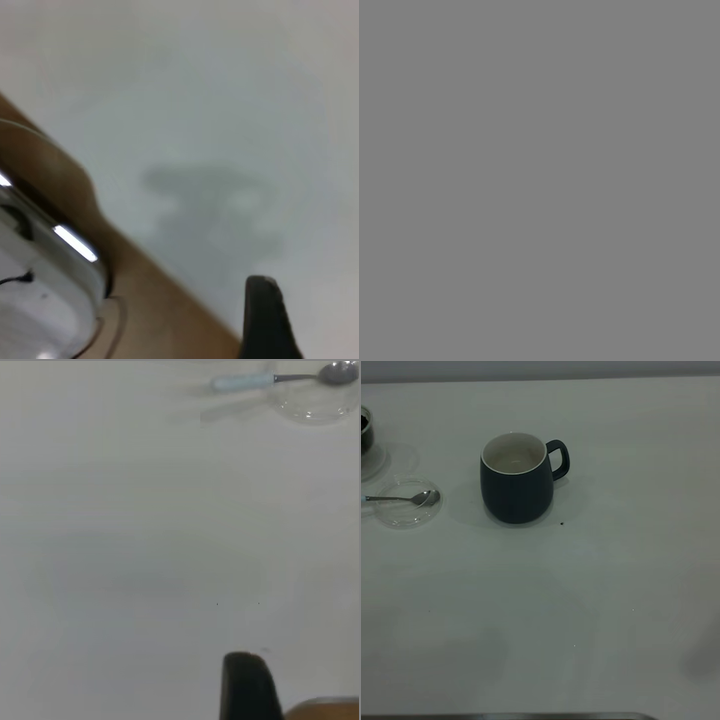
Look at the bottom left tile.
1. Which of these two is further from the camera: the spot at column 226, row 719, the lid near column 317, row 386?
The lid near column 317, row 386 is further.
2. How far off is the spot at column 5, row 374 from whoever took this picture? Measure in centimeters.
Depth: 57.8 cm.
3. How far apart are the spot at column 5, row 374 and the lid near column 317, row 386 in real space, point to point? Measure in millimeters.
Just about 283 mm.
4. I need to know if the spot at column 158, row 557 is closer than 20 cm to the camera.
no
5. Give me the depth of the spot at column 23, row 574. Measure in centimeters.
Estimated at 49.4 cm.
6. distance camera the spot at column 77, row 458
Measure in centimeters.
Roughly 54.4 cm.
